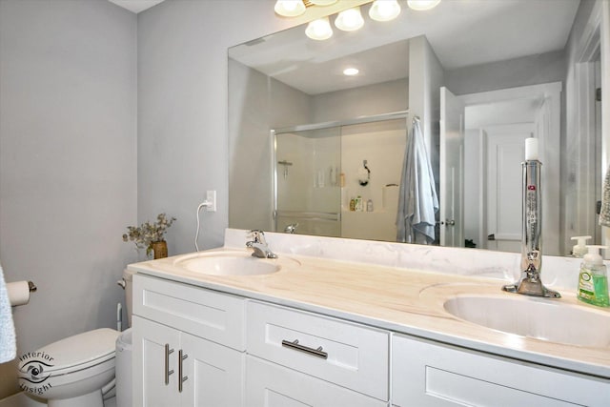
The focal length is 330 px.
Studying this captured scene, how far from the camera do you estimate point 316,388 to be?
0.83 meters

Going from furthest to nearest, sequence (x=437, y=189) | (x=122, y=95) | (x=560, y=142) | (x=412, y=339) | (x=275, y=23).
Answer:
(x=122, y=95) → (x=275, y=23) → (x=437, y=189) → (x=560, y=142) → (x=412, y=339)

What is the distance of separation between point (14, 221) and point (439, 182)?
2045mm

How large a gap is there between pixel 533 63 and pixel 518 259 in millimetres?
624

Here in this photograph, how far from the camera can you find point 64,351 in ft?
4.98

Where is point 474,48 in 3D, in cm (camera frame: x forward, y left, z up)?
(113, -59, 54)

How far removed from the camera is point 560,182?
1.01m

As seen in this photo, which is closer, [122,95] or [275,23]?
[275,23]

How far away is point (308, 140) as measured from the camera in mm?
1536

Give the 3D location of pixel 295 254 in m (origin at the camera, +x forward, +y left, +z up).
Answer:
(1.54, 0.04, -0.24)

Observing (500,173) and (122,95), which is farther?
(122,95)

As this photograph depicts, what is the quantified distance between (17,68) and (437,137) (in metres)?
2.08

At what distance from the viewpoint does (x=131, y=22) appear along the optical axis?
2.20 m

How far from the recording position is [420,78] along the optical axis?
1227 millimetres

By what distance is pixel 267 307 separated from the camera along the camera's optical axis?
0.93 m

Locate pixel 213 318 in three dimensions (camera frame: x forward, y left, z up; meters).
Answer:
(1.05, 0.29, -0.37)

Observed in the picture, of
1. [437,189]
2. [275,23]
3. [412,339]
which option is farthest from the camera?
[275,23]

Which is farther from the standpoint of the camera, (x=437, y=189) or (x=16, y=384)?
(x=16, y=384)

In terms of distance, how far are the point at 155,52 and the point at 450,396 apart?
2366 millimetres

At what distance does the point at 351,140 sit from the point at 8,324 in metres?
1.21

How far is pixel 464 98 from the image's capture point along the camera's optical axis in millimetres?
1146

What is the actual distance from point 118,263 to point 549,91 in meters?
2.39

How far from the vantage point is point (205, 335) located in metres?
1.06
